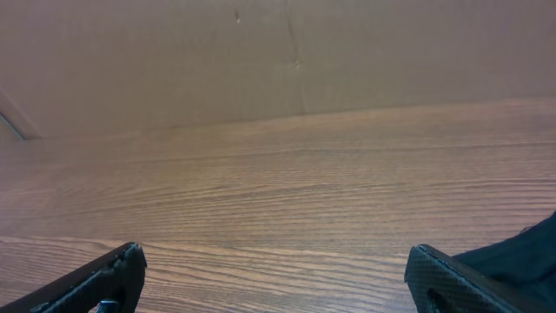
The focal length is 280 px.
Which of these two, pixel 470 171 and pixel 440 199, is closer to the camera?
pixel 440 199

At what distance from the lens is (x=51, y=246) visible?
0.405 metres

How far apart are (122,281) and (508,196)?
1.308 feet

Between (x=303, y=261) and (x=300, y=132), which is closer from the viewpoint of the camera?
(x=303, y=261)

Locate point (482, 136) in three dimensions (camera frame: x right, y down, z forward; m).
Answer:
(0.325, -0.030, 0.438)

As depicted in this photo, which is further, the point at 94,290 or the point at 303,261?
the point at 303,261

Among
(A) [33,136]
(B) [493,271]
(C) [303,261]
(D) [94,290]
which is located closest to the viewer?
(D) [94,290]

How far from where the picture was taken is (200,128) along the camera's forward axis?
688mm

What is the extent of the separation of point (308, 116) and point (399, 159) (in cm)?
24.4

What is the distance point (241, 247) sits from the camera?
1.104 ft

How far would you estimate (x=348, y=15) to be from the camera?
0.506m

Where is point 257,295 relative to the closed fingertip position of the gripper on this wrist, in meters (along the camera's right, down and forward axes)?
(-0.018, 0.104, 0.184)

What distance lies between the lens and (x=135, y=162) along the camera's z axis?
1.956 ft

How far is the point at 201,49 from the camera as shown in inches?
23.62

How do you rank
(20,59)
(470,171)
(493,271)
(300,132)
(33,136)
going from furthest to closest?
(33,136) > (20,59) > (300,132) > (470,171) > (493,271)

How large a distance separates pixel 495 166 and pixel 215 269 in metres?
0.382

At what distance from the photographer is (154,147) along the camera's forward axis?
0.642 metres

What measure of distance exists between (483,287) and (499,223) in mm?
305

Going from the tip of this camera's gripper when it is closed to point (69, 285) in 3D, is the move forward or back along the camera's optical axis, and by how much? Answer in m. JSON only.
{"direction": "back", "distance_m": 0.031}

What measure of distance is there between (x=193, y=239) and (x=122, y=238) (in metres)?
0.110

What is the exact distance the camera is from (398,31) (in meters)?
0.504

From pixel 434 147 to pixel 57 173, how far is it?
758 millimetres

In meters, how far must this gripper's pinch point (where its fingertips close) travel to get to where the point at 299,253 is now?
0.232

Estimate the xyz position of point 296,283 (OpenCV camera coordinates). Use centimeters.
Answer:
(2.1, 12.9, 28.2)

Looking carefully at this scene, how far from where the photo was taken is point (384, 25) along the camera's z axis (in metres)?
0.504

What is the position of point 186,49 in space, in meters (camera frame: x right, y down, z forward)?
(-0.193, -0.227, 0.606)

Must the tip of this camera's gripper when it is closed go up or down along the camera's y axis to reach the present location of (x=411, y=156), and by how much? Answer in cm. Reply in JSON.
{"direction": "up", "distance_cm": 3.4}
